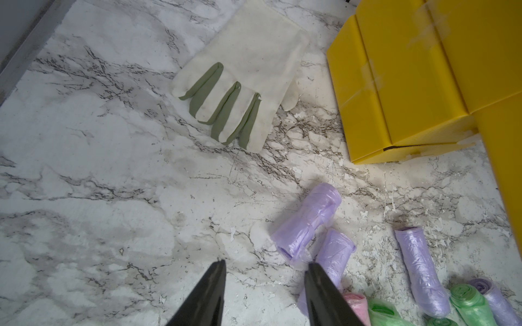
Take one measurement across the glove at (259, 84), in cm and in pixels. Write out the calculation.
Physical size ≈ 15.3 cm
Edge pixels: (206, 45), (290, 108)
Size in the image = √((290 − 206)² + (108 − 45)²) = 105 px
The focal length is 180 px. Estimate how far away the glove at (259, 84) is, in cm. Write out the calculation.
Distance = focal length × physical size ÷ size in the image = 180 × 15.3 ÷ 105 = 26.2 cm
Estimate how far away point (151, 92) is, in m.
0.241
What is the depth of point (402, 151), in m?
0.250
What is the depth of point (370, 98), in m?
0.250
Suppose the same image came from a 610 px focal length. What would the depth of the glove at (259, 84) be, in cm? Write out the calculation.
Distance = focal length × physical size ÷ size in the image = 610 × 15.3 ÷ 105 = 88.9 cm
